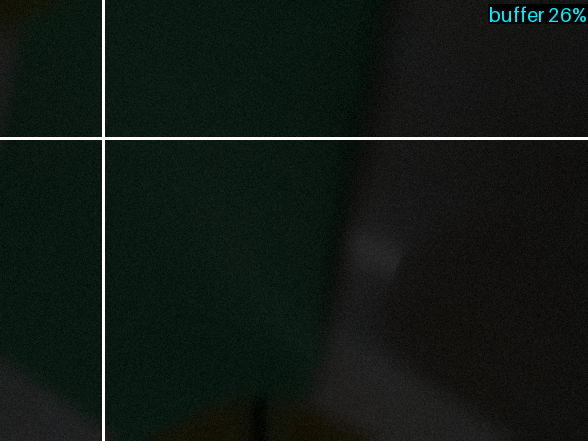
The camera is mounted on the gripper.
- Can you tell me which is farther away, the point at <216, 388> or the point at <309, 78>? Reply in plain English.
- The point at <216, 388>.
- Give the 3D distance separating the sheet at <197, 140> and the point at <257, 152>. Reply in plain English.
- About 1.5 cm.
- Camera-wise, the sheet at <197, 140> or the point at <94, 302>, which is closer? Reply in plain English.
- The sheet at <197, 140> is closer to the camera.
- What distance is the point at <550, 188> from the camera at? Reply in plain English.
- Around 8.1 cm.
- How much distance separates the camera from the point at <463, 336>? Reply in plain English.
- The camera is 9.6 cm from the point at <463, 336>.
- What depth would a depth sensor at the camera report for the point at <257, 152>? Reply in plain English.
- Approximately 10.9 cm.
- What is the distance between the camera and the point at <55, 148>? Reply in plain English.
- The point at <55, 148> sits about 14.6 cm away.
